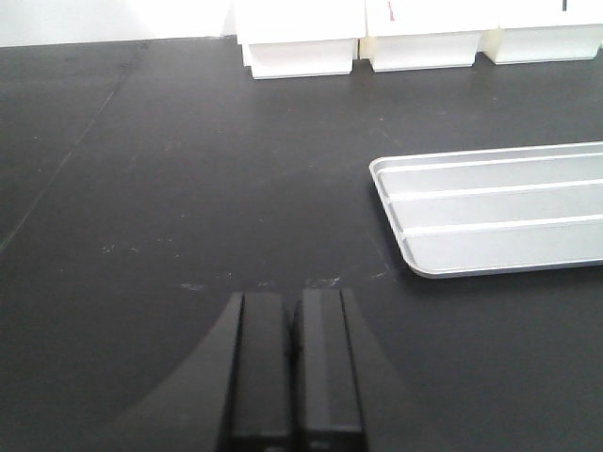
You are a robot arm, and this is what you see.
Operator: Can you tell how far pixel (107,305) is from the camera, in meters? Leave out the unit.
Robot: 0.298
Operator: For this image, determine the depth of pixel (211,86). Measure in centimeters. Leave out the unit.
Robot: 59.9
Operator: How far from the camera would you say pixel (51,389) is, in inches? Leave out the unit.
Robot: 9.9
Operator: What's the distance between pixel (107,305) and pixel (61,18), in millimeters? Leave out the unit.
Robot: 637
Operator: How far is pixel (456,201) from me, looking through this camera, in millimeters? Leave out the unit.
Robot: 366
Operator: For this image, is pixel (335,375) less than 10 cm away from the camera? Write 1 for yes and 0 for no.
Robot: 1
